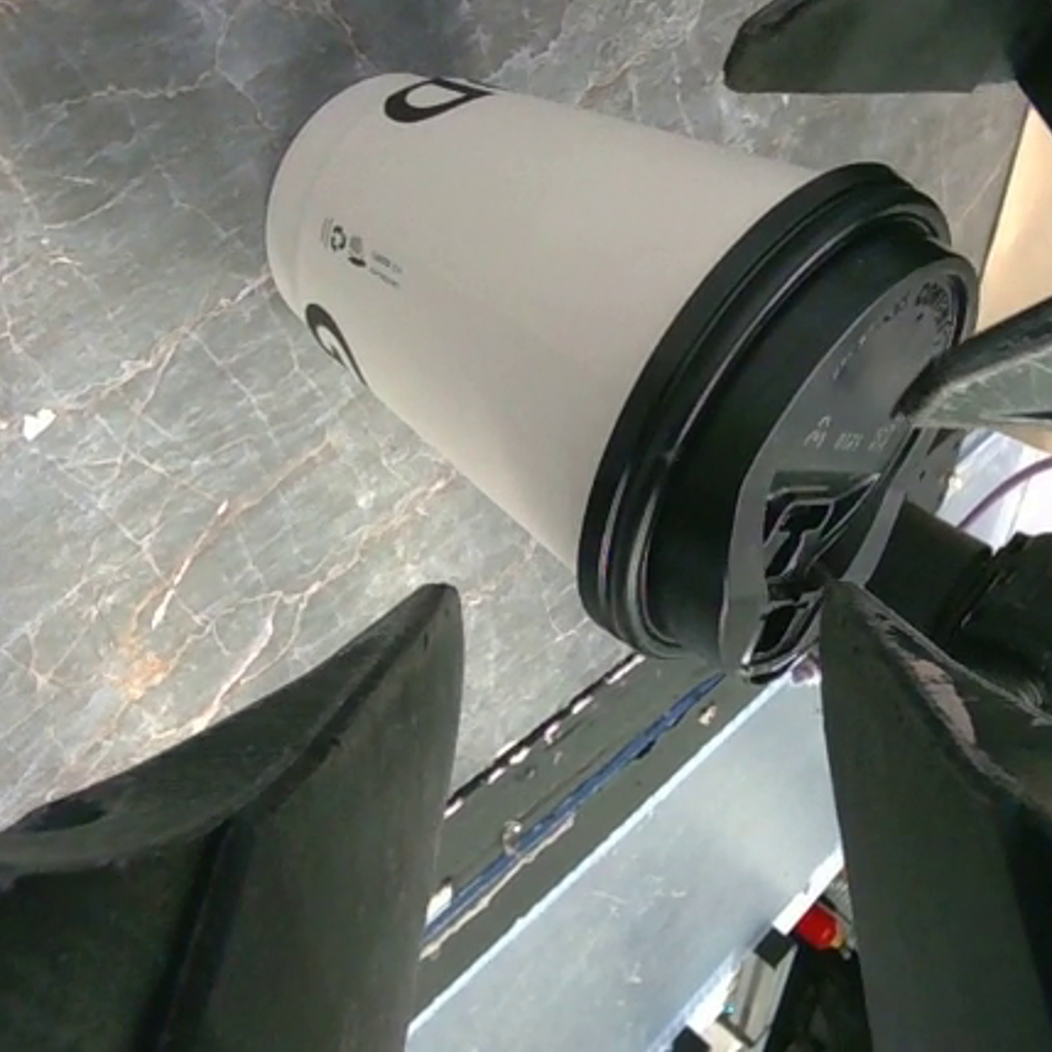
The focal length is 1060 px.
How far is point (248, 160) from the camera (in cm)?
20.3
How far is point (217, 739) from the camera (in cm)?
9.1
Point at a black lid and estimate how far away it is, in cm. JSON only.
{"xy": [758, 445], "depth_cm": 14.5}
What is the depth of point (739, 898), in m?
0.754
